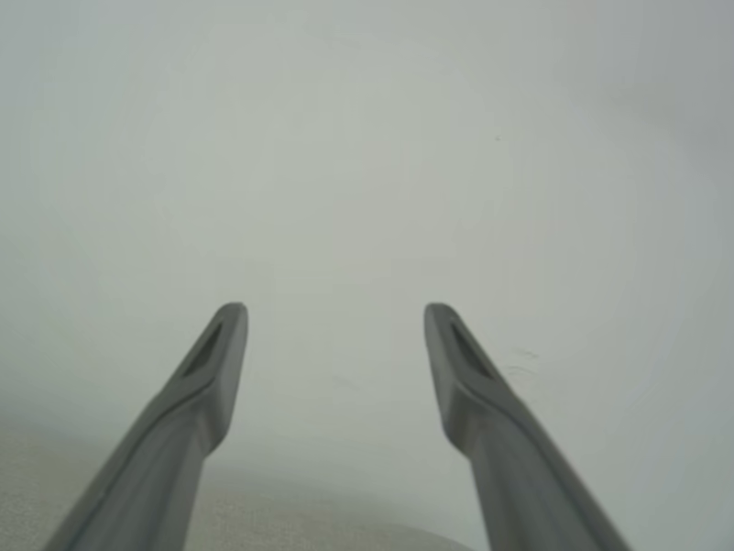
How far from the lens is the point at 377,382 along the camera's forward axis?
1.782ft

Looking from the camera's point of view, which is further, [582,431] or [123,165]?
[582,431]

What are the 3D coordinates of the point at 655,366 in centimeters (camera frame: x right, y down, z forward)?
(34.8, 11.0, 55.9)

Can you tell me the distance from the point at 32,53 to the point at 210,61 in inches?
7.43

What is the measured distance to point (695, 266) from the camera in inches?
20.86

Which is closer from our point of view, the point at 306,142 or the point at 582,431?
the point at 306,142

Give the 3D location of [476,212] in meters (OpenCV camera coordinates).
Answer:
(0.118, -0.069, 0.503)

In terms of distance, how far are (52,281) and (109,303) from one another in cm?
6.9

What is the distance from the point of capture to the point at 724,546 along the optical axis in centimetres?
64.9

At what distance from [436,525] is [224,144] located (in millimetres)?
550

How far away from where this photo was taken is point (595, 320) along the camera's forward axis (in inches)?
21.29

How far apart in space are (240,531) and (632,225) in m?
0.507

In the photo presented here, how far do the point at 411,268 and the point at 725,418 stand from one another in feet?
1.493

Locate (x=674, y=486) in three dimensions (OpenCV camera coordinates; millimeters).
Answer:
(413, 283, 610)

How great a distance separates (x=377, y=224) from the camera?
49.9cm

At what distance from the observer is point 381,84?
467 mm

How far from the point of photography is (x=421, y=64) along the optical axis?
0.465 m

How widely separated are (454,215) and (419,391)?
215mm

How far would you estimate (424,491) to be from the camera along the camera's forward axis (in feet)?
1.910

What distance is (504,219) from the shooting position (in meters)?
0.506
